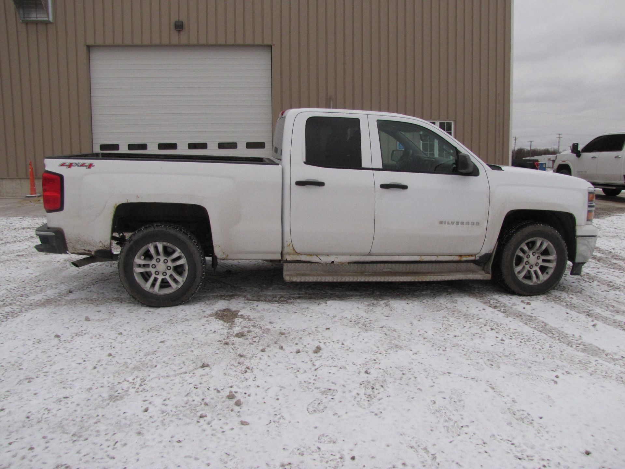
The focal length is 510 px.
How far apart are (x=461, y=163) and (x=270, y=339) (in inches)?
98.3

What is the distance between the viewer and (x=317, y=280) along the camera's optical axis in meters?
4.78

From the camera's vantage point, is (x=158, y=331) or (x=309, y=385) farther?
(x=158, y=331)

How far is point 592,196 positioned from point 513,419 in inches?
134

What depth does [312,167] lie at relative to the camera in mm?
4891

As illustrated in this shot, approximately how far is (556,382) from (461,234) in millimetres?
1995

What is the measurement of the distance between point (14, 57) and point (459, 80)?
1232cm

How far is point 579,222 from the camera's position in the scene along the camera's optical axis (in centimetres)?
539

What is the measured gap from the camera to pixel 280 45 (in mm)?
13945

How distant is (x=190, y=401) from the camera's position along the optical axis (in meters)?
3.07

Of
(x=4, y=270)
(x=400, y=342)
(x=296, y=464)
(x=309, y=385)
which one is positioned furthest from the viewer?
(x=4, y=270)

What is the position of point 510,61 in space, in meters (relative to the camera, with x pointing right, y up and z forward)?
(5.65, 4.92, 14.53)

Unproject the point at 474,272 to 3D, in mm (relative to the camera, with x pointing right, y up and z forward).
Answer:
(1657, -387, 5207)

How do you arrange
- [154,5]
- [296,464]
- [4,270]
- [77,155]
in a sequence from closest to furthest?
[296,464] → [77,155] → [4,270] → [154,5]

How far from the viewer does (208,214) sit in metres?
4.72

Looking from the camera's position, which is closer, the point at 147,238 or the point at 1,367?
the point at 1,367

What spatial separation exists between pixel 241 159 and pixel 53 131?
1089cm

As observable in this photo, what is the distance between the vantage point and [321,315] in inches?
181

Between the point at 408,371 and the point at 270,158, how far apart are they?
3.26 m

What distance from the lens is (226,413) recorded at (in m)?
2.94

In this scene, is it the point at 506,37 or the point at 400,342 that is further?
the point at 506,37

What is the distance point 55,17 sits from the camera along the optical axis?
45.0 ft

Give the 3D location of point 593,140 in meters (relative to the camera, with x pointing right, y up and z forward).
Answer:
(8.68, 2.89, 15.75)
